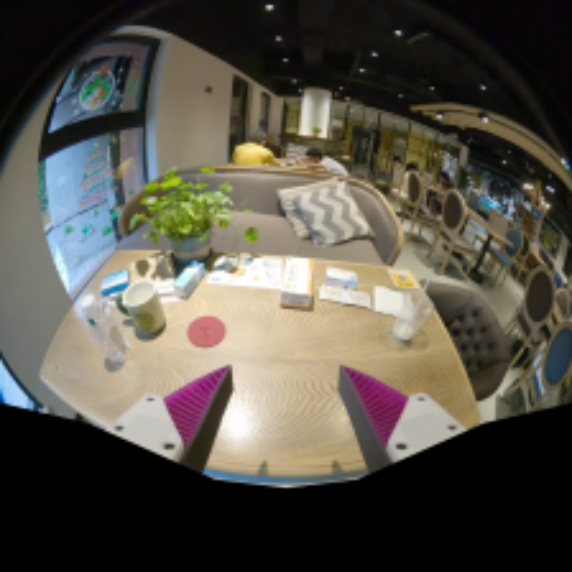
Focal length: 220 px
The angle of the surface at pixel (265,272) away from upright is 90°.
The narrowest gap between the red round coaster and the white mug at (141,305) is 5.3 cm.
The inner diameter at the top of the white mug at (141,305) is 7.8 cm.
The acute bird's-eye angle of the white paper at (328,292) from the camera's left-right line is 11°.
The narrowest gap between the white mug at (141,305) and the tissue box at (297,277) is 27.7 cm.
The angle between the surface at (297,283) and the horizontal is 2°.
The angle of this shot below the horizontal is 38°.
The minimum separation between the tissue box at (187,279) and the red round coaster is 8.8 cm.
